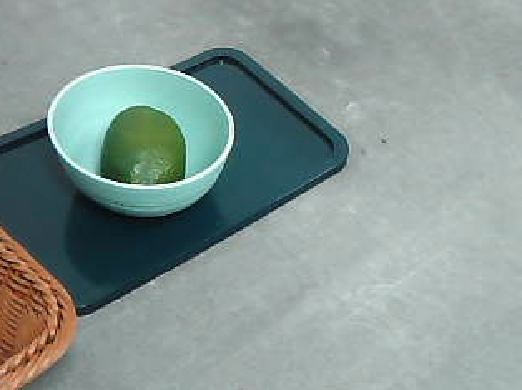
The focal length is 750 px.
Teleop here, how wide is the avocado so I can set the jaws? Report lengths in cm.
5.4 cm
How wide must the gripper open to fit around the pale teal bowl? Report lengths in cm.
12.2 cm
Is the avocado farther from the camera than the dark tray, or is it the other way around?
The dark tray
